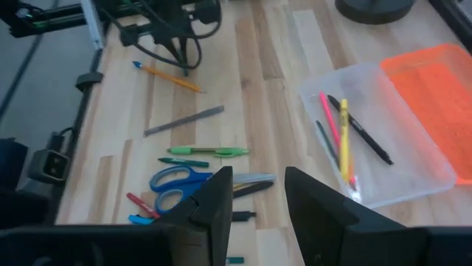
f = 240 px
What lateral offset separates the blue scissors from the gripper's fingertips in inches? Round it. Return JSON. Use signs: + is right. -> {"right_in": -4}
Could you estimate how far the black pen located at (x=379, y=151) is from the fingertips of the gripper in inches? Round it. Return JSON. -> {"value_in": 12}
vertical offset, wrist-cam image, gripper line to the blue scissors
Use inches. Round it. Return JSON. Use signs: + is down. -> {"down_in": 6}
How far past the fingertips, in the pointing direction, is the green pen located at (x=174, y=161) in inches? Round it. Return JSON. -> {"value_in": 10}
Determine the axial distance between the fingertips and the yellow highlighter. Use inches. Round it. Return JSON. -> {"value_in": 9}
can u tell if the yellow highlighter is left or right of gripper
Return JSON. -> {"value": "right"}
